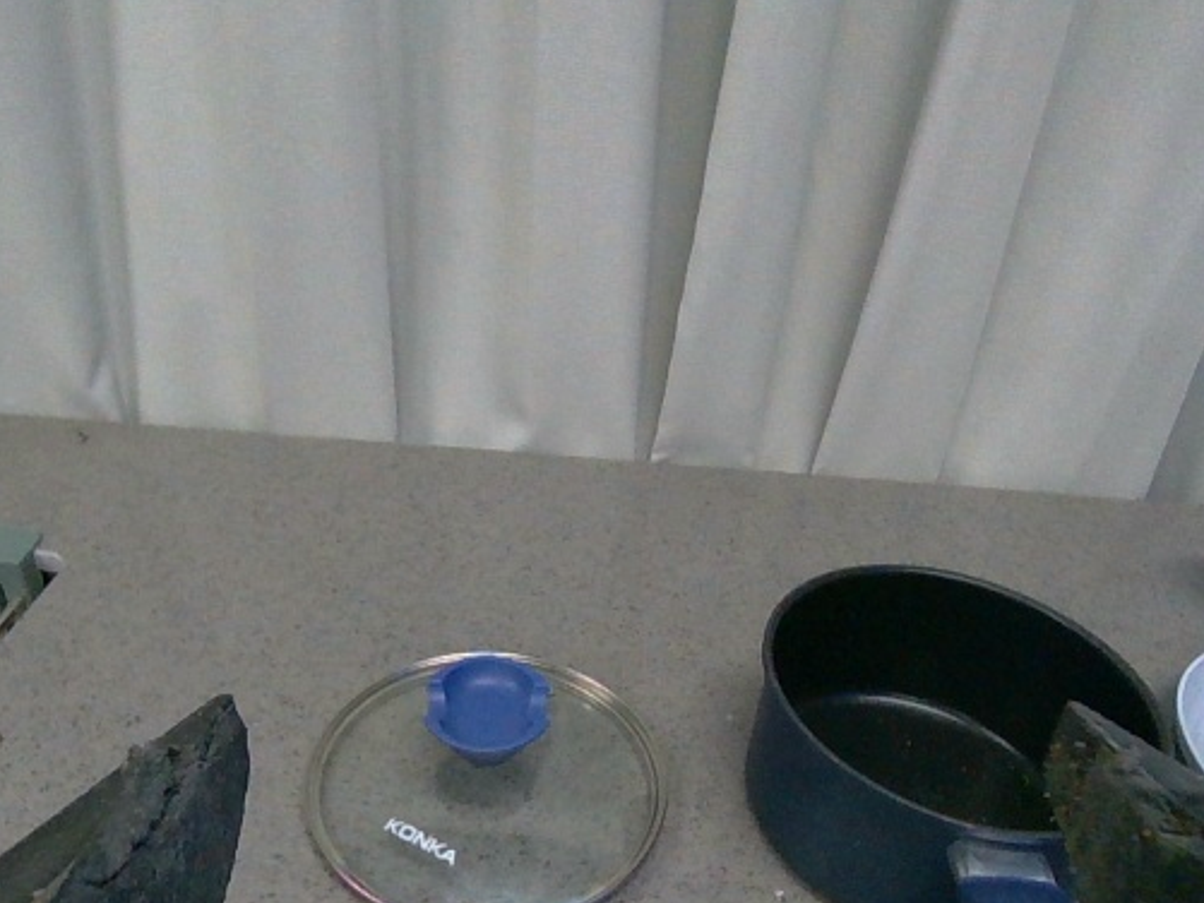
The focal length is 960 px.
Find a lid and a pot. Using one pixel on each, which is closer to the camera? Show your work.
Lid: at (486, 793), depth ≈ 45.5 cm
Pot: at (919, 688), depth ≈ 51.6 cm
Comparison: 45.5 < 51.6
Answer: lid
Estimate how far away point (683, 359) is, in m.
0.685
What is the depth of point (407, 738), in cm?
48.2
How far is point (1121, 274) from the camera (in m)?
0.645
